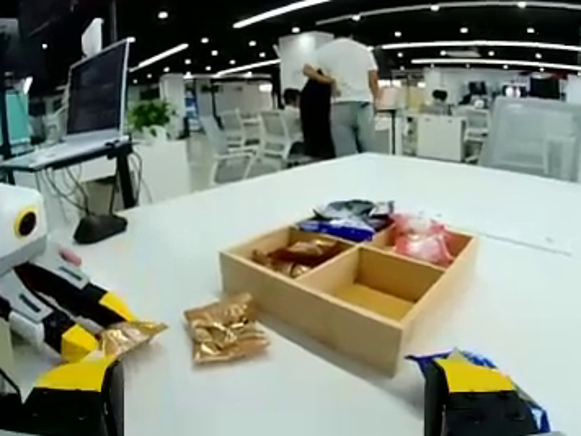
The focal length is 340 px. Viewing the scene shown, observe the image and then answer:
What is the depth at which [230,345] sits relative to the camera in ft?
0.851

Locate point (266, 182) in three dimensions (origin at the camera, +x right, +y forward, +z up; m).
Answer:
(-0.059, 0.862, 0.090)

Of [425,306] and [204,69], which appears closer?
[425,306]

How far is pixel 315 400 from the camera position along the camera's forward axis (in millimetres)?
212

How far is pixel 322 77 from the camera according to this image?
2.706 m

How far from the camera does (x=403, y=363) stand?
9.32 inches

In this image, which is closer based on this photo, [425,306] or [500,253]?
[425,306]

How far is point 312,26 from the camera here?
507.7cm

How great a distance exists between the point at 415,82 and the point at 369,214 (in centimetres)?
582.1

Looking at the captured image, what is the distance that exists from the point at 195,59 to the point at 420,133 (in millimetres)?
3793

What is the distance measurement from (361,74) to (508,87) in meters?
4.082

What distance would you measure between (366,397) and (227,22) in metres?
5.603

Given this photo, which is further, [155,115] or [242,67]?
[242,67]

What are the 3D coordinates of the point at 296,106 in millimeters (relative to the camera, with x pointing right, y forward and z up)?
(69, 3650, 1220)

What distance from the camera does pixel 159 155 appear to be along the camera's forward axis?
1.976 m

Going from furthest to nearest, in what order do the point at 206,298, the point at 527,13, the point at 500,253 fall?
the point at 527,13
the point at 500,253
the point at 206,298

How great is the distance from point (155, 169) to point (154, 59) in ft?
13.063

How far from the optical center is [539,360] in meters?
0.210

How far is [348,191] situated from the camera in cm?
73.4

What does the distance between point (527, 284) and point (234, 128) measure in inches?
177.85

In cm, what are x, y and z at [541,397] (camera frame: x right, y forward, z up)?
(18.3, 17.4, -13.1)

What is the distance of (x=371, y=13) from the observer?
4.638m

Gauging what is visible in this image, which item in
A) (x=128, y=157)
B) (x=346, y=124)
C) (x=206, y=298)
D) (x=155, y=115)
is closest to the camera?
(x=206, y=298)
